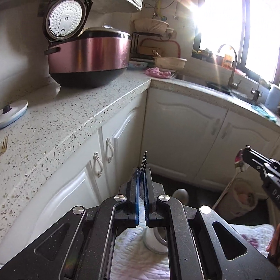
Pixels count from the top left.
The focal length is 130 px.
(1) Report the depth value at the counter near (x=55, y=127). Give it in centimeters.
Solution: 23 centimeters.
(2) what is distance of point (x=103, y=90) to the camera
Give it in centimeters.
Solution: 42 centimeters.
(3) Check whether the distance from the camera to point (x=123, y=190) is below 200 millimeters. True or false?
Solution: True.
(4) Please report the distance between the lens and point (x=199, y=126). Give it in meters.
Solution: 0.70 meters.
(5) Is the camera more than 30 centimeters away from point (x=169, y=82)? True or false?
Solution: True.
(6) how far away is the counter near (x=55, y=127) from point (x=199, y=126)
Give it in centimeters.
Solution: 70 centimeters.
